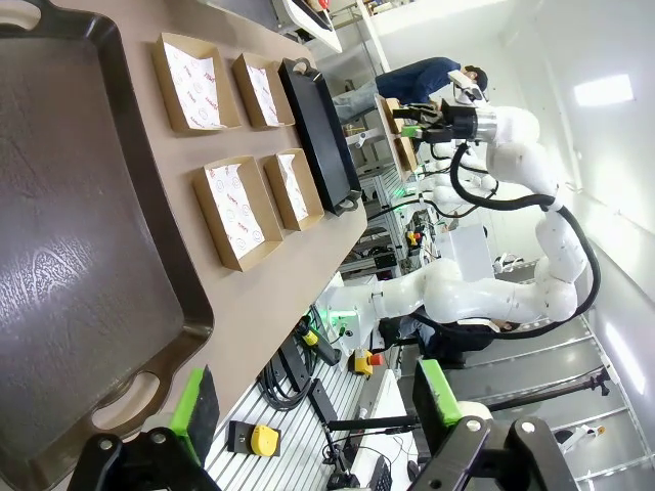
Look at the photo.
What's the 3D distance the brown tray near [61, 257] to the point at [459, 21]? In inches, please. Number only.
185.3

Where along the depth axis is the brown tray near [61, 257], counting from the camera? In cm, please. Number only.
25.7

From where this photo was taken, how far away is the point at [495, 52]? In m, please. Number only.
3.759

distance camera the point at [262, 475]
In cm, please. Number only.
62.1

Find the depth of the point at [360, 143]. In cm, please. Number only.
275.1

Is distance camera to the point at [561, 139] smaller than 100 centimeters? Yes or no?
no

